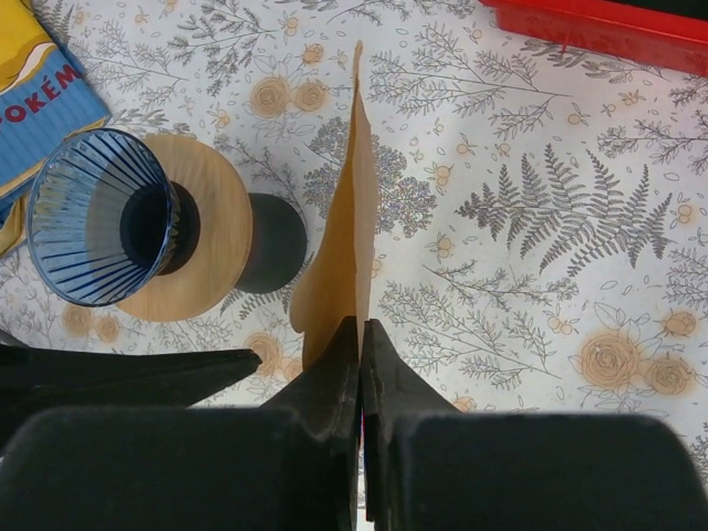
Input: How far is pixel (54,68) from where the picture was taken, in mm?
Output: 498
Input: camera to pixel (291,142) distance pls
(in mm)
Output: 439
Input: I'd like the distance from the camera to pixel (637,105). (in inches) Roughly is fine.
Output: 14
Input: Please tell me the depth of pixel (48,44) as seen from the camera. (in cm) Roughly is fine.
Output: 50
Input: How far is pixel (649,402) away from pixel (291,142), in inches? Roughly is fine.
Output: 14
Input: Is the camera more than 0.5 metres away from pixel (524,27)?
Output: Nope
